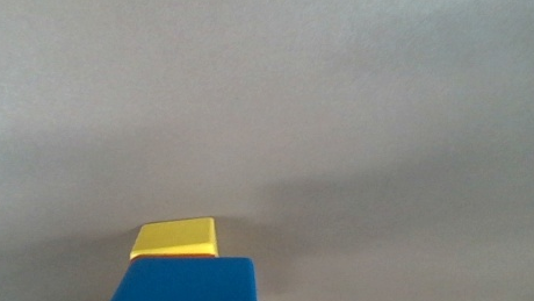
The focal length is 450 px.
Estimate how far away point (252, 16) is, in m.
0.269
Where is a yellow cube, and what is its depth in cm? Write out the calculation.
Location: (188, 237)
Opposite edges: (136, 240), (215, 236)
Apparent size = sqrt((215 - 136)^2 + (240 - 236)^2) = 79 px
Actual size: about 5.1 cm
Depth = focal length * actual size / apparent size = 450 * 5.1 / 79 = 29.1 cm
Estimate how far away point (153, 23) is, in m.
0.271
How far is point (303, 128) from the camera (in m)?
0.289
